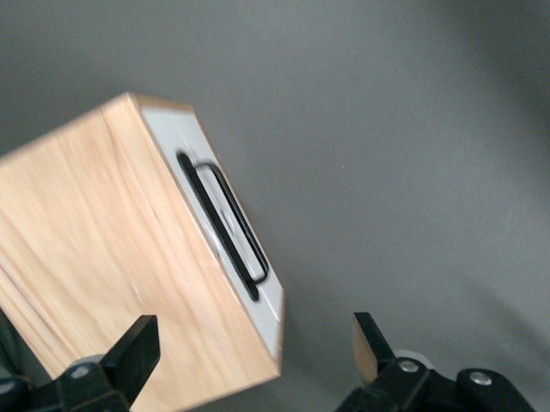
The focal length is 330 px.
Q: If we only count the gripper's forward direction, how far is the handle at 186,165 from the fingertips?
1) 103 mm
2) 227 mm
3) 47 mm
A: 2) 227 mm
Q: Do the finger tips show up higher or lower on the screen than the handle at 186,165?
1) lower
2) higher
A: 1) lower
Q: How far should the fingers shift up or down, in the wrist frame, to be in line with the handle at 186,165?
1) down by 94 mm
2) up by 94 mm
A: 2) up by 94 mm
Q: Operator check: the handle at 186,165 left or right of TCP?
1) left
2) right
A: 1) left
